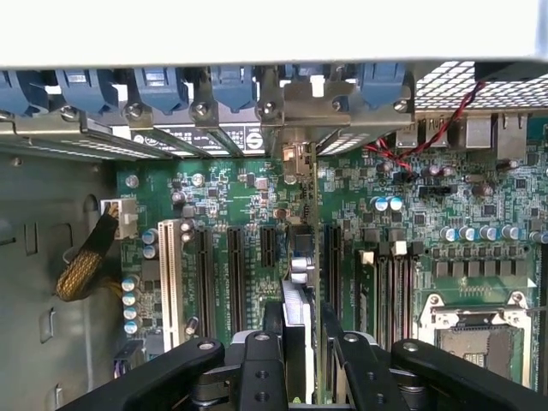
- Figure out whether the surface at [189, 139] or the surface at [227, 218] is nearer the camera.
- It looks like the surface at [189, 139] is nearer.
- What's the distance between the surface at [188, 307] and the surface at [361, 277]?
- About 11.3 cm apart.
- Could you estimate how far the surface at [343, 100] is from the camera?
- Maybe 10.2 cm.
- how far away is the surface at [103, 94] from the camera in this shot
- About 9.2 cm.
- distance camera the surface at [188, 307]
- 21.7 cm, roughly.
